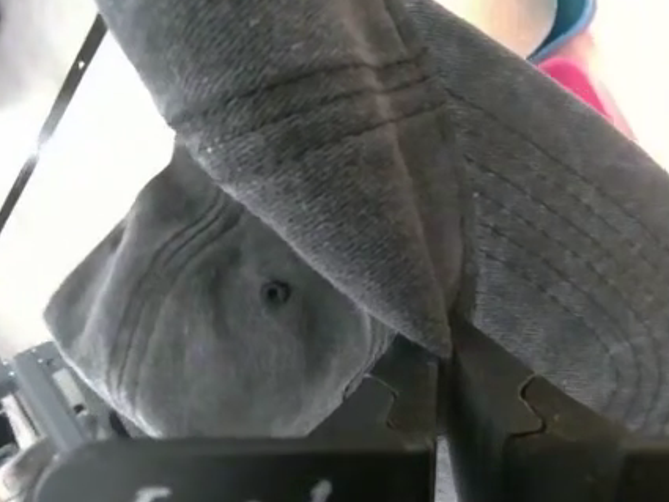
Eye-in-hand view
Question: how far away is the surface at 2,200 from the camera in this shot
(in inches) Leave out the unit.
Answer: 132.9

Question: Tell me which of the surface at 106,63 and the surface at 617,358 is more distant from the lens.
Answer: surface at 106,63

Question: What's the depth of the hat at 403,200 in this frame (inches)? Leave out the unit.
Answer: 3.6

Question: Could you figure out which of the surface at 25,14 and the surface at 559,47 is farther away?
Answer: surface at 25,14

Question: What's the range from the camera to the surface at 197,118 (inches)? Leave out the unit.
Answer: 3.5

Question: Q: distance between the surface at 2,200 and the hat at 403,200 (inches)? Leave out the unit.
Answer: 152.9

